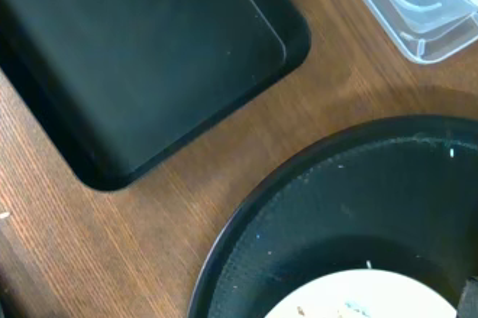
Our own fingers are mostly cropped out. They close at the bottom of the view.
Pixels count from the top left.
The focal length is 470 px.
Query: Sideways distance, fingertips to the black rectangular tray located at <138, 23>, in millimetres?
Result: left 73
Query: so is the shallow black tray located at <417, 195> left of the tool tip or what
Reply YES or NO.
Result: NO
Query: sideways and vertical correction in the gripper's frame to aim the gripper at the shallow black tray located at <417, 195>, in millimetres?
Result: right 142 / down 127
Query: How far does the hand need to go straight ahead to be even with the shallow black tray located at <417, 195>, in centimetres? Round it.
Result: 24
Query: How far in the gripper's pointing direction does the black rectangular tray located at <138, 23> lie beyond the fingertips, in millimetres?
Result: 289
